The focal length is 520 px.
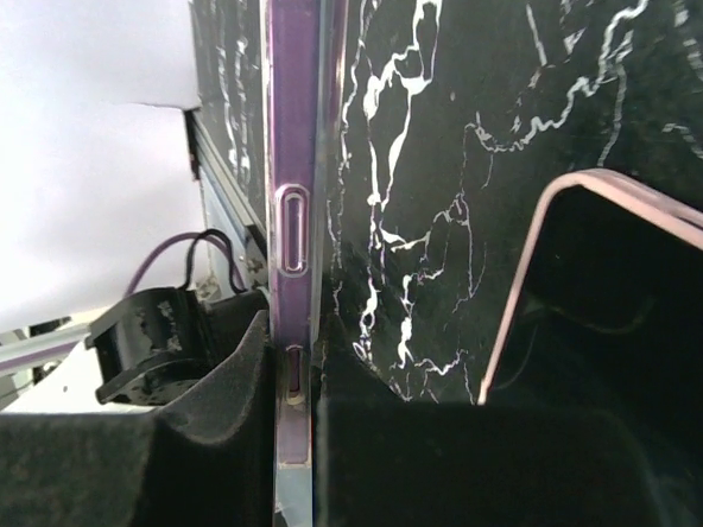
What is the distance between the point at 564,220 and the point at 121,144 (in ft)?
1.894

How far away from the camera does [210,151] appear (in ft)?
1.904

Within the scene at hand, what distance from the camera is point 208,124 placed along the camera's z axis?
0.548 meters

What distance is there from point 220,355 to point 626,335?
1.045 feet

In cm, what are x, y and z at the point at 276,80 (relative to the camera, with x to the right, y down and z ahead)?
(-1.2, -3.0, 8.3)

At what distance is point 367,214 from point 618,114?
146 mm

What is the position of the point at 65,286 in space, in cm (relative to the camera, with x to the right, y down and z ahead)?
(-39.0, 3.2, 68.2)

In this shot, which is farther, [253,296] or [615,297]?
[253,296]

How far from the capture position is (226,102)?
0.459 m

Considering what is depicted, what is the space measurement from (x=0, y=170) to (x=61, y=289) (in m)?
0.193

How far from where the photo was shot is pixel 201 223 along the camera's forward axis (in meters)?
0.726

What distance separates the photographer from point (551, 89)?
14.5cm

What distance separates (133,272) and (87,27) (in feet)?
1.104

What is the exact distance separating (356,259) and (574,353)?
0.513 ft

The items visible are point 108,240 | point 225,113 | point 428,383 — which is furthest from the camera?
point 108,240

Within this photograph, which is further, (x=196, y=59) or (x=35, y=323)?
(x=35, y=323)

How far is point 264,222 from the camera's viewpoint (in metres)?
0.448

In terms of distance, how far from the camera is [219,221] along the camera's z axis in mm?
633

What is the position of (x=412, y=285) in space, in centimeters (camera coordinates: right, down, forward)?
(2.8, 1.0, 23.9)

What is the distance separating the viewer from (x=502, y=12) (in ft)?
0.502

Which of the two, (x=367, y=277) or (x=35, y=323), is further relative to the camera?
(x=35, y=323)

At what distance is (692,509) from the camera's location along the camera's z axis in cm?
12.6

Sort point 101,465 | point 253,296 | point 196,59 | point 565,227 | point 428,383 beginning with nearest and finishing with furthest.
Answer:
point 101,465
point 565,227
point 428,383
point 253,296
point 196,59
